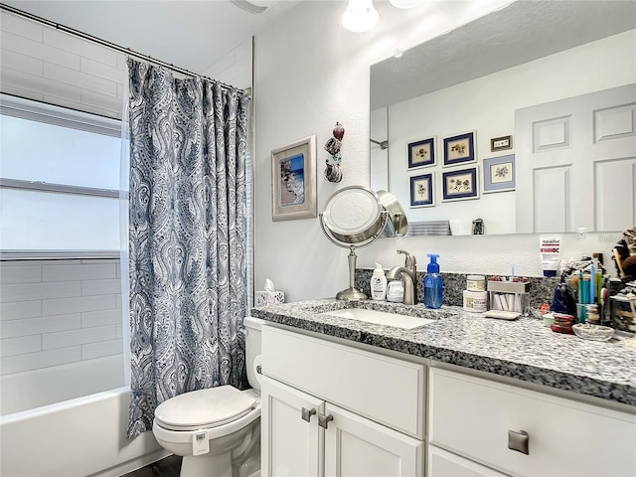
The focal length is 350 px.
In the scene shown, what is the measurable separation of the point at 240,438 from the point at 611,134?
174 cm

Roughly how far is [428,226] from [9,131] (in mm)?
2497

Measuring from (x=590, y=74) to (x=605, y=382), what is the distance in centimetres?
94

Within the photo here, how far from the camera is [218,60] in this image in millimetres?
2520

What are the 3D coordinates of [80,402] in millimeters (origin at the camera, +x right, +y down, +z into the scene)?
(-1044, 724, 1539)

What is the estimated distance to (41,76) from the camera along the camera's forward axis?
2.19 metres

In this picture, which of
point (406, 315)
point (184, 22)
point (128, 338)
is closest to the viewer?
point (406, 315)

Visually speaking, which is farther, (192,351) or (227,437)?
(192,351)

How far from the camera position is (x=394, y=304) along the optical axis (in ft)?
4.39

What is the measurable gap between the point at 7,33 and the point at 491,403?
303 centimetres

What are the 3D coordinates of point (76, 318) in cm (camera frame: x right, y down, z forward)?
(-163, 54, 235)

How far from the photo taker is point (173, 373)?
68.6 inches

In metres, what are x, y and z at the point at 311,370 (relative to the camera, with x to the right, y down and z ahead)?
(-0.02, 0.40, 1.07)

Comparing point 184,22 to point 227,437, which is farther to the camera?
point 184,22

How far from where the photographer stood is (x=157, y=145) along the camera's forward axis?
1724 mm

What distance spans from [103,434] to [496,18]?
2.34m

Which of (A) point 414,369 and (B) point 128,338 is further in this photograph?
(B) point 128,338

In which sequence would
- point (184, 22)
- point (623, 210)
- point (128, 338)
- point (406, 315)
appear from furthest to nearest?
1. point (184, 22)
2. point (128, 338)
3. point (406, 315)
4. point (623, 210)

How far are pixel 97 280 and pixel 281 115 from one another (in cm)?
172

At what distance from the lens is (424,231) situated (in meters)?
1.40

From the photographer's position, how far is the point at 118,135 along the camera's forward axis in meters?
2.57

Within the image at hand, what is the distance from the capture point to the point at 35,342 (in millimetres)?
2197

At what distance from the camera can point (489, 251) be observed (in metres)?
1.23
